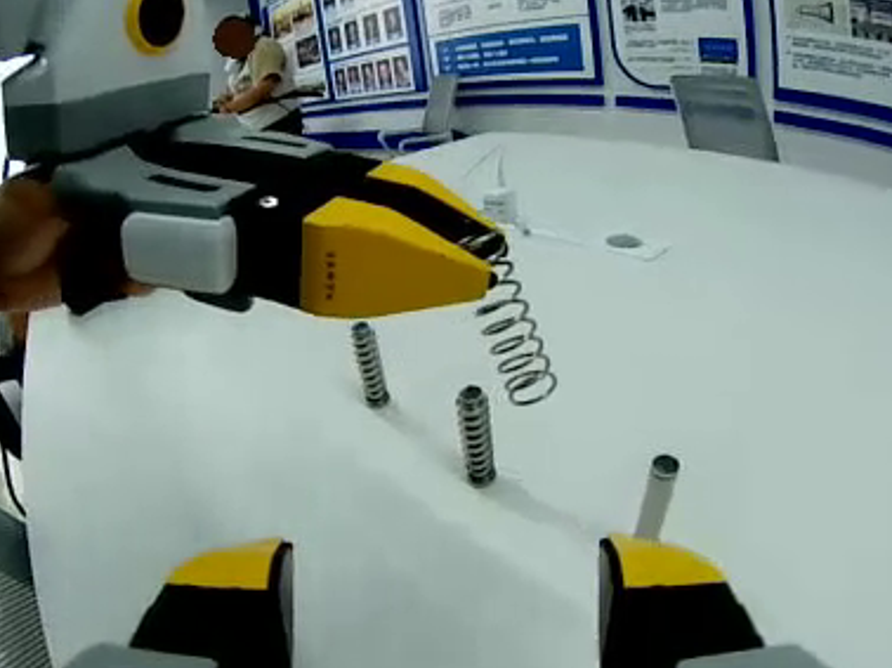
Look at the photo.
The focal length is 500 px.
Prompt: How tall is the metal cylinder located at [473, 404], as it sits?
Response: It stands 2.2 inches high.

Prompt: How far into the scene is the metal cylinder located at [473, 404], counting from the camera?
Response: 9.0 inches.

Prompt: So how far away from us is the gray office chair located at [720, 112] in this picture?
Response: The gray office chair located at [720, 112] sits about 49.8 inches away.

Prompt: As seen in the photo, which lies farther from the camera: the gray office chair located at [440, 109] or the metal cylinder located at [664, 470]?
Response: The gray office chair is farther.

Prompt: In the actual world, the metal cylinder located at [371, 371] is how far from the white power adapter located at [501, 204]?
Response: I'd say 13.7 inches.

